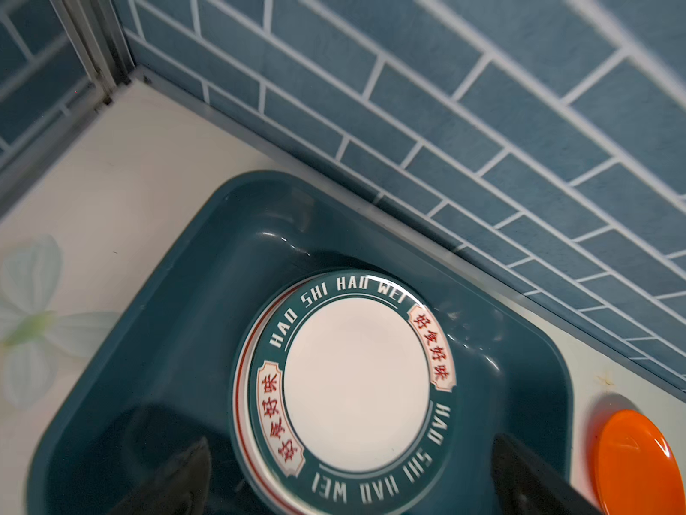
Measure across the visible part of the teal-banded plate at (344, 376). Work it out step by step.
True span ≈ 19.3 cm
Edge pixels: (232, 391), (455, 391)
Apparent span = 455 − 232 = 223 px
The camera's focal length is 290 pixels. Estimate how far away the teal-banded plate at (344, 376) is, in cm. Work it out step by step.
Depth = focal length × true span ÷ apparent span = 290 × 19.3 ÷ 223 = 25.1 cm
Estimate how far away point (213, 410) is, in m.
0.233
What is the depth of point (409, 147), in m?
0.278
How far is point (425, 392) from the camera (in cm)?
26.4
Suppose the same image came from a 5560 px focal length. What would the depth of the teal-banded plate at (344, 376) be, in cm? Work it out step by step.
Depth = focal length × true span ÷ apparent span = 5560 × 19.3 ÷ 223 = 481.2 cm
